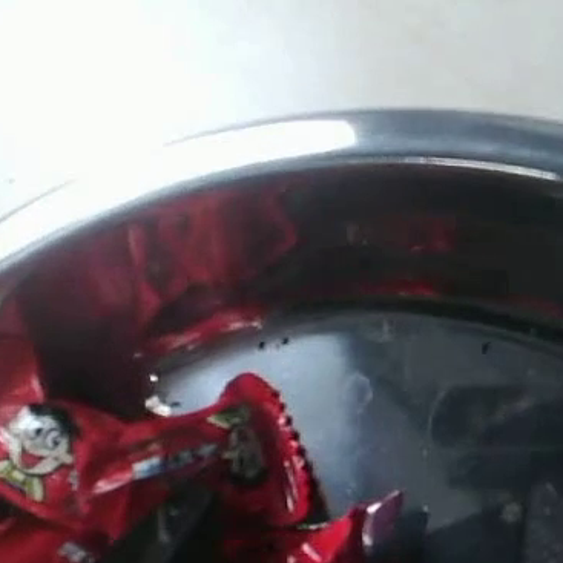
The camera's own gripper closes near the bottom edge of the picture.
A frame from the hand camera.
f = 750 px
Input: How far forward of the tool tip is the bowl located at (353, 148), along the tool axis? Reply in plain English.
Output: 8 mm or so.
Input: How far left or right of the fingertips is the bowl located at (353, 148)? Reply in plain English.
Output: Estimate: 3 mm left.
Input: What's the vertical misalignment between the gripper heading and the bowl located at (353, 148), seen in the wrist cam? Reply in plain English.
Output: 59 mm up.
